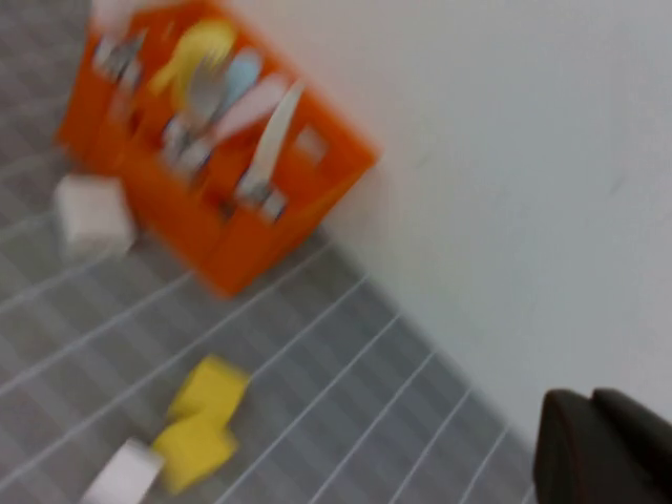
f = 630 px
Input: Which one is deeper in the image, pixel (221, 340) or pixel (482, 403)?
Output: pixel (482, 403)
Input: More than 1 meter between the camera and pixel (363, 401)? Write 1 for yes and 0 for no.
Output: 0
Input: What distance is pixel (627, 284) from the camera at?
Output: about 0.495 meters
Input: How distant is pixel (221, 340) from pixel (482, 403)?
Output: about 0.274 meters
